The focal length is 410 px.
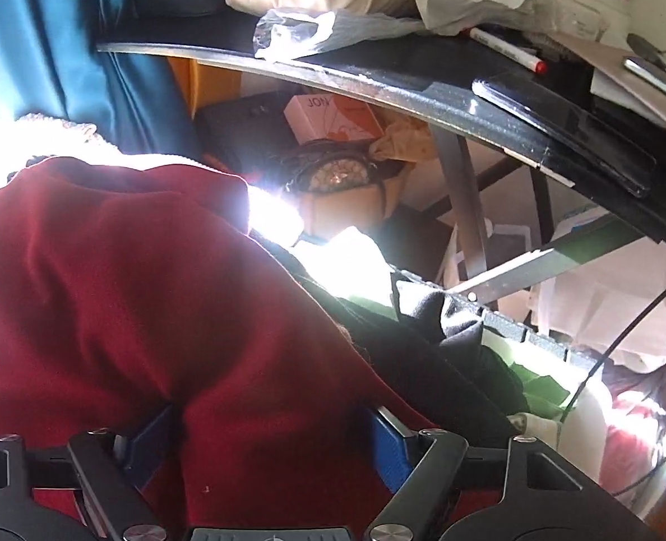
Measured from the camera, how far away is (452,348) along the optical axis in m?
0.285

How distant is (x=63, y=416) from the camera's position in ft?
0.343

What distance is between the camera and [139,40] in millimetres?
416

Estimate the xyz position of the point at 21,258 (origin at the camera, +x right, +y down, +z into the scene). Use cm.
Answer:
(-10.4, -0.7, 11.4)

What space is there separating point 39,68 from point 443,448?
63.7cm

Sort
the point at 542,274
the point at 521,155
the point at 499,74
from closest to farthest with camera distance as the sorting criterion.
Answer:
the point at 521,155, the point at 499,74, the point at 542,274

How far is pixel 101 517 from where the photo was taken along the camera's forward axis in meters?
0.052

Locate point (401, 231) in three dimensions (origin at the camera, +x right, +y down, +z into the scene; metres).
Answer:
(0.151, -0.085, 0.911)

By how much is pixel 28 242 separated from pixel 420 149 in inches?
29.60

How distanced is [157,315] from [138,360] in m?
0.015

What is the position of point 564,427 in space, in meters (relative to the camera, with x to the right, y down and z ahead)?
(0.231, 0.142, 0.343)

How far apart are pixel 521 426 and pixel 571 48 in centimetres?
36.6

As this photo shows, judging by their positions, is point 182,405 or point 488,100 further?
point 488,100

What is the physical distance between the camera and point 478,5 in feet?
1.173

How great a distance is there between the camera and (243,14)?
426 mm

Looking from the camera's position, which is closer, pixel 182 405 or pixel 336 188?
pixel 182 405

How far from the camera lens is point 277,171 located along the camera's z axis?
707mm

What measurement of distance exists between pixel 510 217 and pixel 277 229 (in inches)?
23.80

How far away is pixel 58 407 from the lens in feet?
0.344

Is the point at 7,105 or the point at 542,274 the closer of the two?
the point at 542,274

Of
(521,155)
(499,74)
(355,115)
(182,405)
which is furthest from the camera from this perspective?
(355,115)

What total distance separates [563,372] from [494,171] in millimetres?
565

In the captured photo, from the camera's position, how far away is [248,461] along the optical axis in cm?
10.8
